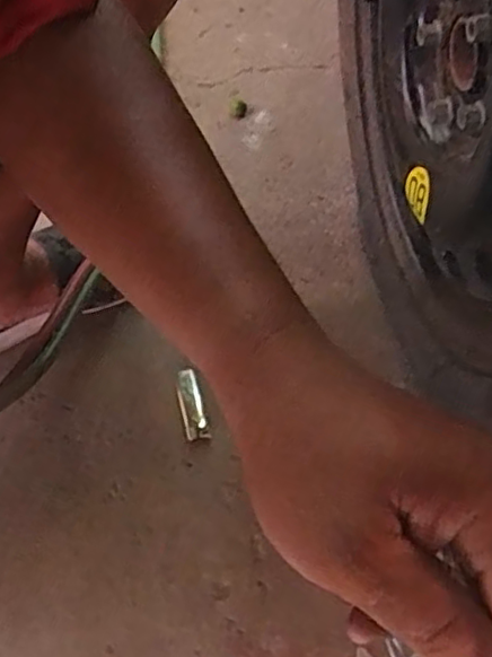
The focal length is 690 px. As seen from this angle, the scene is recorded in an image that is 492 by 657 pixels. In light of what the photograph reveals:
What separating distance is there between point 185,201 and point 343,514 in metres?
0.145

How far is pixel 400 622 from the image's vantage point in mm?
217

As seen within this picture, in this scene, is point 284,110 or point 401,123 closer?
point 401,123

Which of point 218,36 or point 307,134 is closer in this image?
point 307,134

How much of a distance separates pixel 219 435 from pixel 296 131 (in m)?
0.427

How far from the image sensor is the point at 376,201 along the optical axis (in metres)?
0.775

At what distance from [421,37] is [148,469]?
481mm

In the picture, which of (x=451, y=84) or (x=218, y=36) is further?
(x=218, y=36)

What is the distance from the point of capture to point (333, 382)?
0.243 m

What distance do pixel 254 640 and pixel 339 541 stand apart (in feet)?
1.532

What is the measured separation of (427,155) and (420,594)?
46.8 cm

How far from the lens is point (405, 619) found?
216 mm

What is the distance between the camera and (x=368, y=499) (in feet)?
0.709

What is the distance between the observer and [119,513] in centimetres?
68.6

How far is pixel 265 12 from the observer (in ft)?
3.338

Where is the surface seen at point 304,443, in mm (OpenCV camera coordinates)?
(19, 38, 231)

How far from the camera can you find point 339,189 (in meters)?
0.845

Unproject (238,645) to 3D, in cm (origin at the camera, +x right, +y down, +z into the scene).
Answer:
(-0.6, 28.0, 63.1)

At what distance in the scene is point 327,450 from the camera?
0.744 ft

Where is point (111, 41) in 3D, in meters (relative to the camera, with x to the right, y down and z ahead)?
(-0.063, -0.133, 0.314)

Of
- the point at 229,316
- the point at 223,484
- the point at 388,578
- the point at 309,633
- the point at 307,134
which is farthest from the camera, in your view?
the point at 307,134

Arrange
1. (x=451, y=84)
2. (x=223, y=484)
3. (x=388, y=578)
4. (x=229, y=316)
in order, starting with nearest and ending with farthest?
(x=388, y=578) → (x=229, y=316) → (x=451, y=84) → (x=223, y=484)

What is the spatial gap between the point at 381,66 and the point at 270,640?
0.547 m
